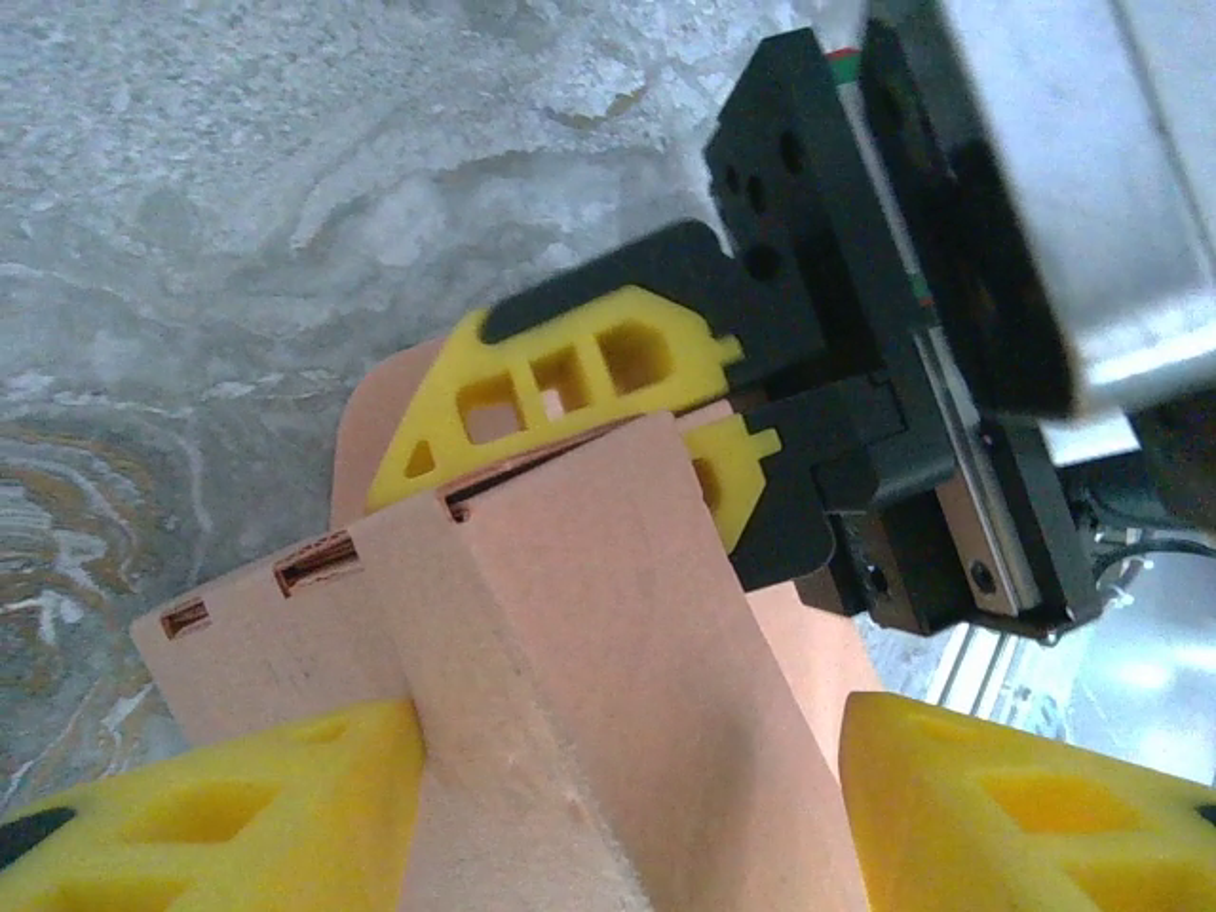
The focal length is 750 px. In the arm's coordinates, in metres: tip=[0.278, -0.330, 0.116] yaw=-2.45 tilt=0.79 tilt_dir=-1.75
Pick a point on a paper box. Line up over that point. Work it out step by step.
Paper box: at (608, 627)
Going straight down, the gripper lands at: (627, 737)
Error right in the image ≈ -0.007 m
Error up in the image ≈ 0.015 m
Image right, in the arm's axes = (cos(yaw), sin(yaw)) = (cos(-2.45), sin(-2.45)) = (-0.770, -0.638)
Image up, in the arm's axes = (-sin(yaw), cos(yaw)) = (0.638, -0.770)
Move = error right · image right + error up · image up = -0.007 · (-0.770, -0.638) + 0.015 · (0.638, -0.770) = (0.015, -0.007) m
New position = tip + move = (0.278, -0.330) + (0.015, -0.007) = (0.293, -0.337) m
Distance to move = √(0.015² + (-0.007)²) = 0.017 m
Already lined up (within 0.02 m)? 0.017 < 0.02, so yes
